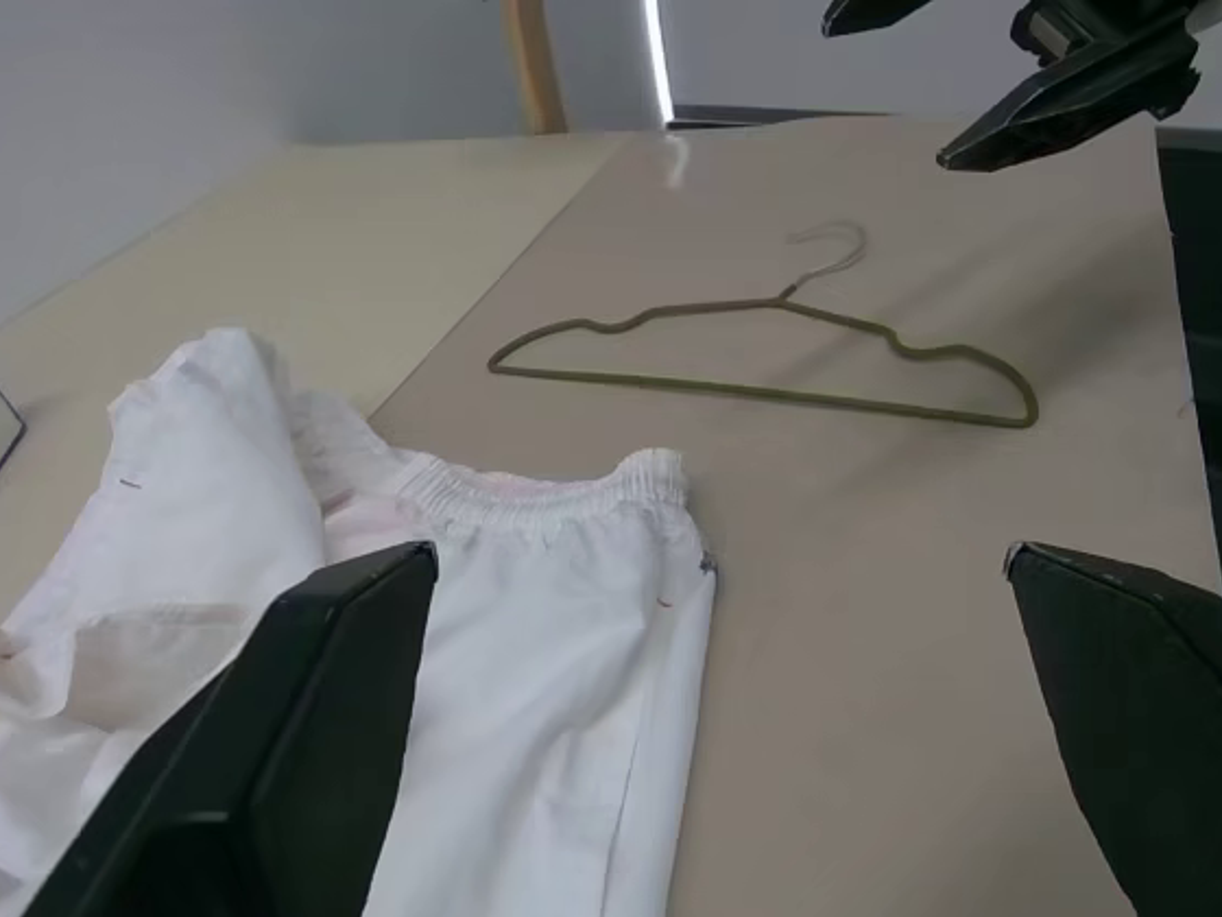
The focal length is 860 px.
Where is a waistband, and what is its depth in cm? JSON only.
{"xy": [452, 492], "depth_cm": 33.7}
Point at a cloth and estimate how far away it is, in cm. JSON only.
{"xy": [520, 883], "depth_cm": 22.9}
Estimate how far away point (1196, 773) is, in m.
0.070
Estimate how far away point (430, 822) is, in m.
0.244
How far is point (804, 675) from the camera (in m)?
0.269
